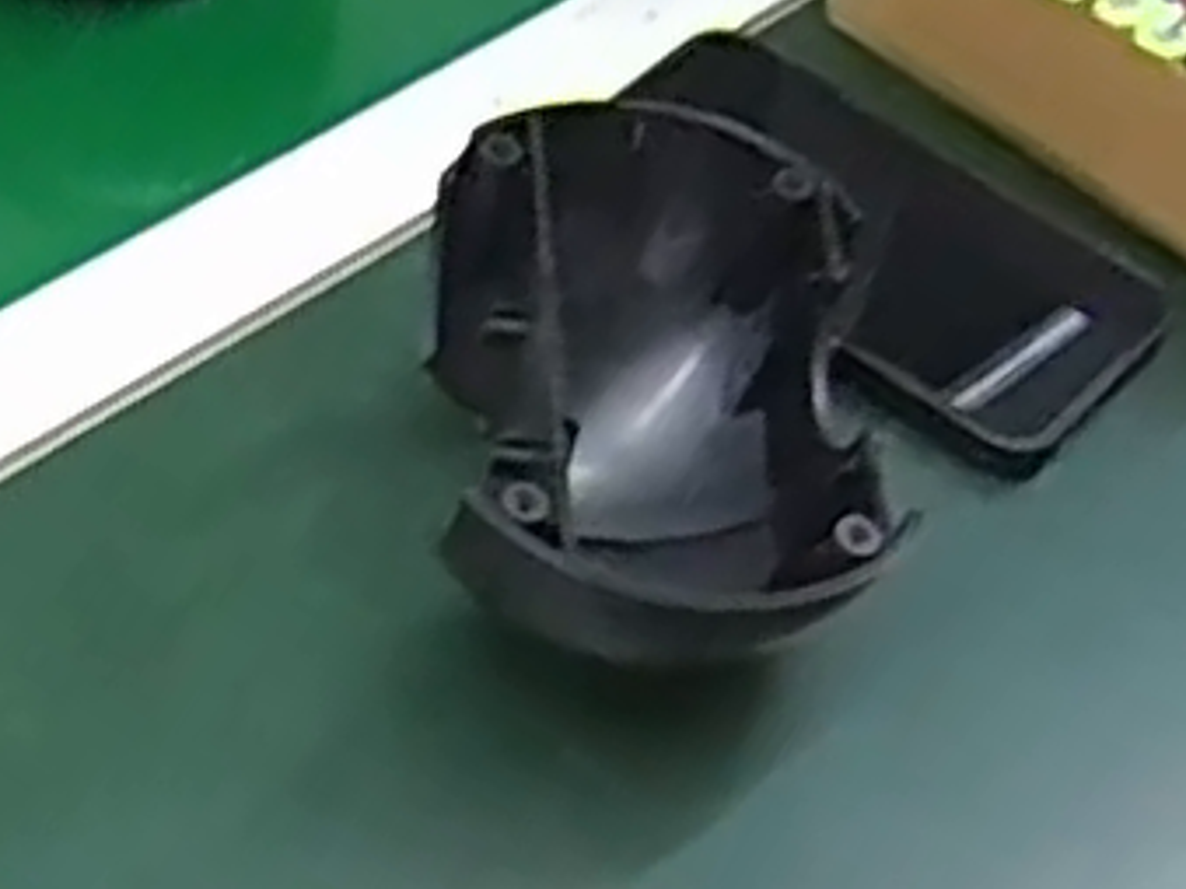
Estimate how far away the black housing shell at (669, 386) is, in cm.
43.8
